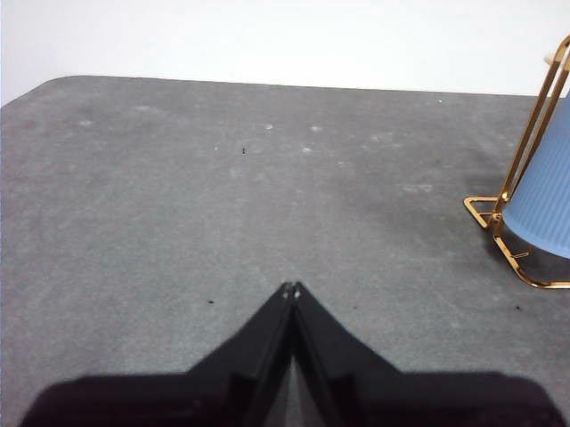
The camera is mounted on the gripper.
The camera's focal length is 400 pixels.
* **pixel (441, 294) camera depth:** 30.0 centimeters
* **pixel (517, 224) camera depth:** 29.9 centimeters
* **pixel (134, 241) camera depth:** 33.2 centimeters
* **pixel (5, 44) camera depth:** 65.9 centimeters
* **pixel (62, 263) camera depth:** 30.7 centimeters
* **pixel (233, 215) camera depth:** 37.0 centimeters
